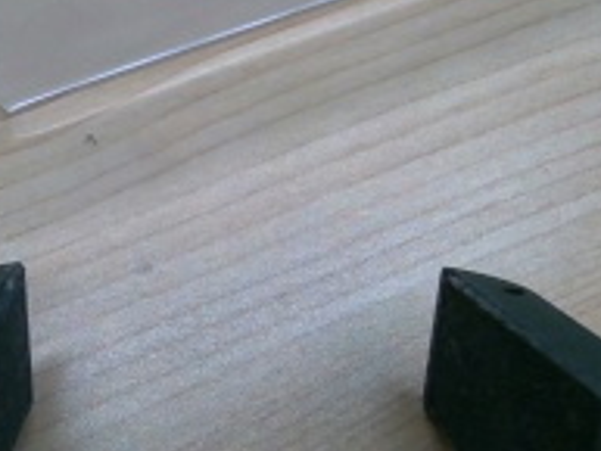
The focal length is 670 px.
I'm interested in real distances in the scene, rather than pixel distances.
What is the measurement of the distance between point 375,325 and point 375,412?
0.015 meters

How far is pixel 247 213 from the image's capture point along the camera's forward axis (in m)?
0.126

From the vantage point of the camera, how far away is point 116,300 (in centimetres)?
11.1

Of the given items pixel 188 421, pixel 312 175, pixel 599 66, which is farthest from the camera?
pixel 599 66

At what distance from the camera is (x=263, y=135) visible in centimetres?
13.7

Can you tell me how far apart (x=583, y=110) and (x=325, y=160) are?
0.187 ft

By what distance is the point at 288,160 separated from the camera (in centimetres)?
13.5

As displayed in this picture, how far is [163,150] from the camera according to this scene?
0.429 feet

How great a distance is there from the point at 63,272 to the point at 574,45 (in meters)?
0.123

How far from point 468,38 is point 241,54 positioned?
0.168ft

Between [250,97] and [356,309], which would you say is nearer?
[356,309]

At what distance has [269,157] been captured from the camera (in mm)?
134

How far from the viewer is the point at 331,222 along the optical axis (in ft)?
0.420

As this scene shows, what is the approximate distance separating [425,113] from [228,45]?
44mm

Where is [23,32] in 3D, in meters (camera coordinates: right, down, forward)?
(-0.061, -0.043, 0.142)

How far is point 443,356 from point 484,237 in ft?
0.148

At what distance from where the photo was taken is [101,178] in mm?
125

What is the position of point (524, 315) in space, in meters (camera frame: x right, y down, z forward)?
(0.025, 0.011, 0.083)

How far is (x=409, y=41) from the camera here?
0.522 feet

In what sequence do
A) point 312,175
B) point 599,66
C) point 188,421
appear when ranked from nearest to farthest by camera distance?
1. point 188,421
2. point 312,175
3. point 599,66

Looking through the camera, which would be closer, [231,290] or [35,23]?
[231,290]

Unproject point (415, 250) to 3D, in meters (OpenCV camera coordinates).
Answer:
(0.020, 0.005, 0.128)
